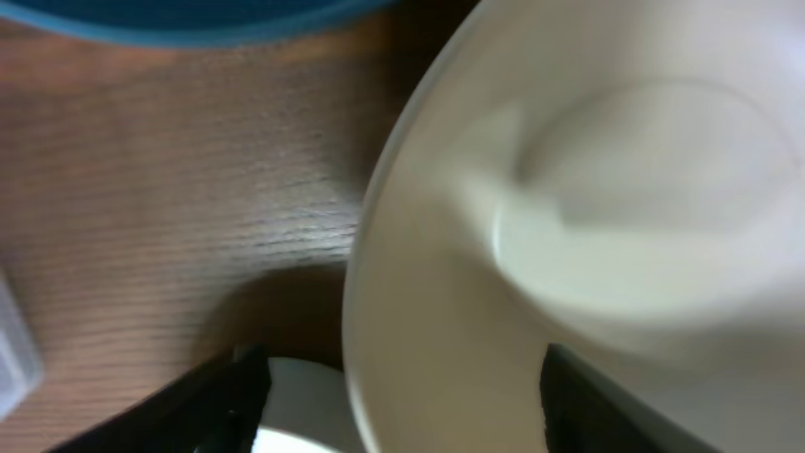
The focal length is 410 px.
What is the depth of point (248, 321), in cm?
15.3
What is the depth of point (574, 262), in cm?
13.4
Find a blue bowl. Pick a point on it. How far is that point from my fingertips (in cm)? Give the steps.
Where the fingertips would meet: pixel (398, 374), depth ≈ 9.5 cm
Blue bowl: pixel (144, 23), depth ≈ 12.0 cm
Forward = object depth − fingertip depth = 12.0 − 9.5 = 2.5 cm
Right of the fingertips ≈ -7.6 cm
Down from the fingertips ≈ -9.5 cm
Distance = √(forward² + right² + down²) = √(2.5² + (-7.6)² + (-9.5)²) = 12.4 cm
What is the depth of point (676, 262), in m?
0.13
